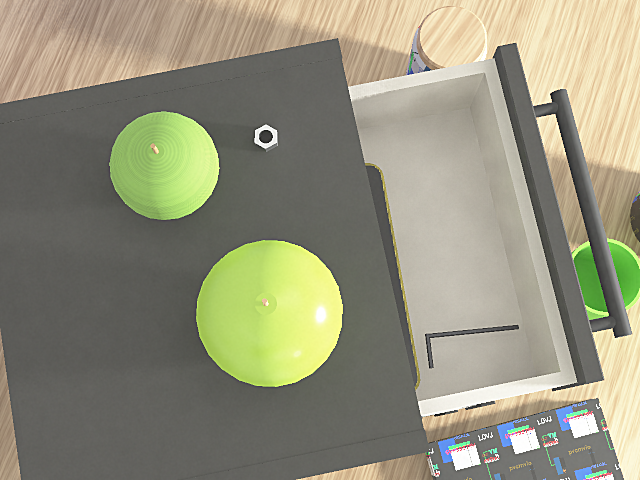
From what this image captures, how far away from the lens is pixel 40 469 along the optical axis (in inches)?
21.02

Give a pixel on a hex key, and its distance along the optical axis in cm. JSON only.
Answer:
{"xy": [461, 333], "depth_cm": 64.0}

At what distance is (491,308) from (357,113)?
157mm

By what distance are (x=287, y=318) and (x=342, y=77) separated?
17.0cm

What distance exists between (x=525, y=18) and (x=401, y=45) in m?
0.134

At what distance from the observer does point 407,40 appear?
1016 mm

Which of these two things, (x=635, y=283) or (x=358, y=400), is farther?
(x=635, y=283)

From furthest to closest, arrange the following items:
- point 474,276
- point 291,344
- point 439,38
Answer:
1. point 439,38
2. point 474,276
3. point 291,344

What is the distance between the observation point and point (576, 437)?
91.0 cm

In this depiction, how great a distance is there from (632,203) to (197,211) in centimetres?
56.1

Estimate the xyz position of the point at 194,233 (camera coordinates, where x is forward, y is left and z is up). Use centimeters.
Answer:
(56.0, 7.2, 0.4)

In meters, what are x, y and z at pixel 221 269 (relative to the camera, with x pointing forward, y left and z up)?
(0.496, 0.050, -0.015)

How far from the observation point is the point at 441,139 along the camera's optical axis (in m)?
0.670

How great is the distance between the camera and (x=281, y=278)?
485 mm

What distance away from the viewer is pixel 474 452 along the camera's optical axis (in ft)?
2.979

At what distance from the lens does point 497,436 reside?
91.1 cm

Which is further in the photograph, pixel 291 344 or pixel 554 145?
pixel 554 145

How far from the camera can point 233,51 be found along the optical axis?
1015 millimetres
